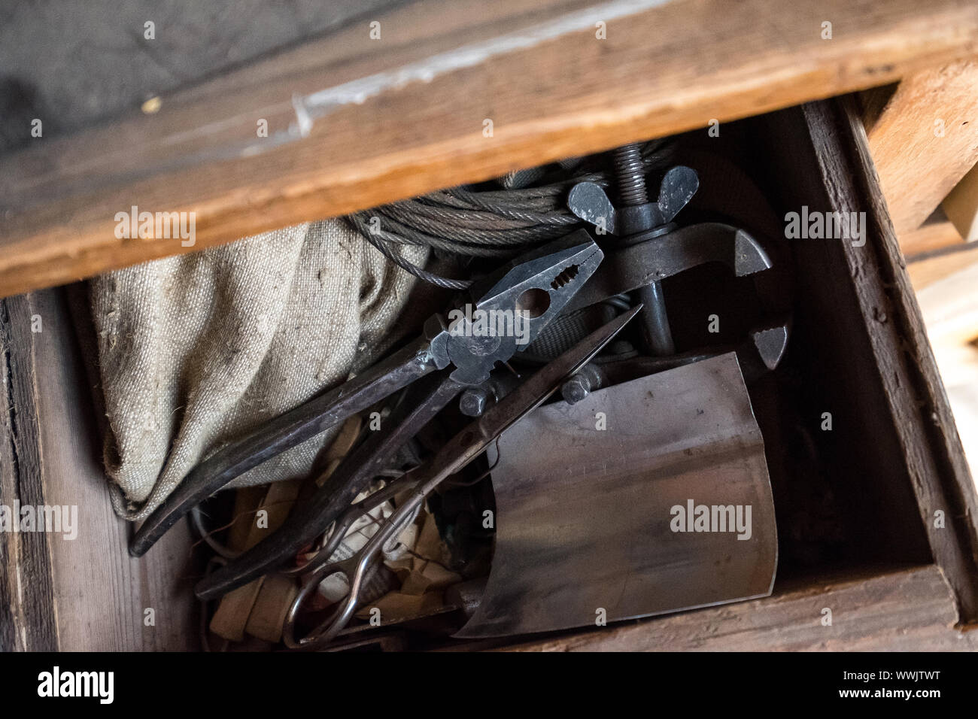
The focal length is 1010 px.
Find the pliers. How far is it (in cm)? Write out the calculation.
Location: (426, 398)
Endpoints: (133, 555), (595, 246)
Span in pixels = √((595 - 133)² + (555 - 246)²) = 556 px
Physical span ≈ 19.4 cm
Distance from the camera = focal length × physical span / span in pixels = 1010 × 19.4 / 556 = 35.2 cm
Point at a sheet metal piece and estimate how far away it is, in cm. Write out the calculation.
Location: (628, 505)
Endpoints: (458, 634), (757, 426)
Span in pixels = √((757 - 458)² + (634 - 426)²) = 364 px
Physical span ≈ 12.5 cm
Distance from the camera = focal length × physical span / span in pixels = 1010 × 12.5 / 364 = 34.7 cm
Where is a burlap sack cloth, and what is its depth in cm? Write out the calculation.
Location: (235, 349)
Endpoints: (106, 432), (426, 250)
Span in pixels = √((426 - 106)² + (432 - 250)²) = 368 px
Physical span ≈ 13.1 cm
Distance from the camera = focal length × physical span / span in pixels = 1010 × 13.1 / 368 = 36.0 cm
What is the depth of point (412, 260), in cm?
36.2
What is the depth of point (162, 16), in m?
0.272
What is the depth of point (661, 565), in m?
0.336
